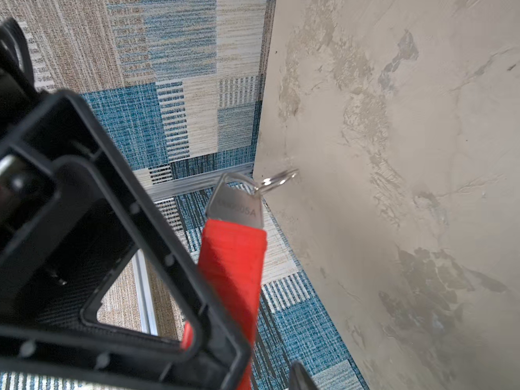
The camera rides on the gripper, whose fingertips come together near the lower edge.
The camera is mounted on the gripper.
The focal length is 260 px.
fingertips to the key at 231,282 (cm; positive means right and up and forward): [0.0, 3.8, 0.2]
